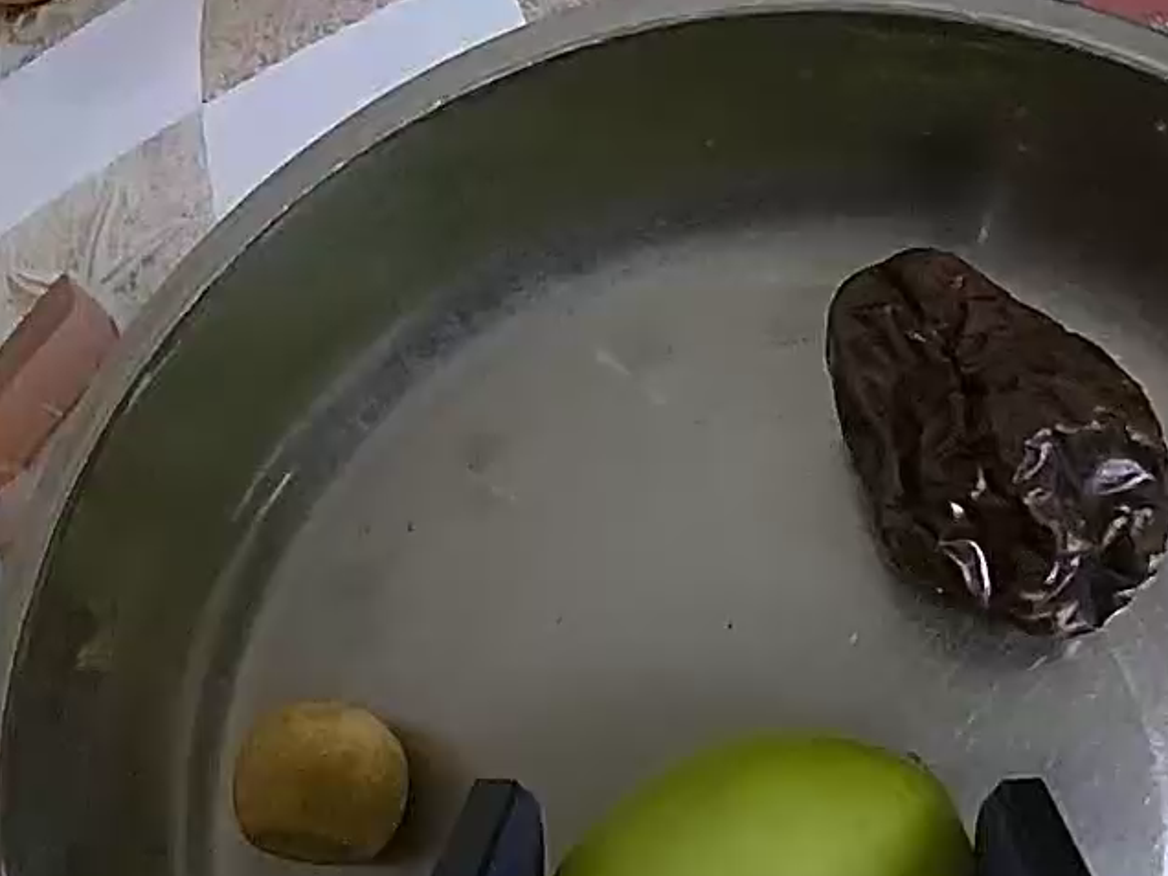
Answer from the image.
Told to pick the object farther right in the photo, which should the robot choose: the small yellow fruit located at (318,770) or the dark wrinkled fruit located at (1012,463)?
the dark wrinkled fruit

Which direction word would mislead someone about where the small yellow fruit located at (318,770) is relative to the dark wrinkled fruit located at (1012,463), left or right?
right

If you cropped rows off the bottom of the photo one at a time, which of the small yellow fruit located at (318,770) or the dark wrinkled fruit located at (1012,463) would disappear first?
the small yellow fruit

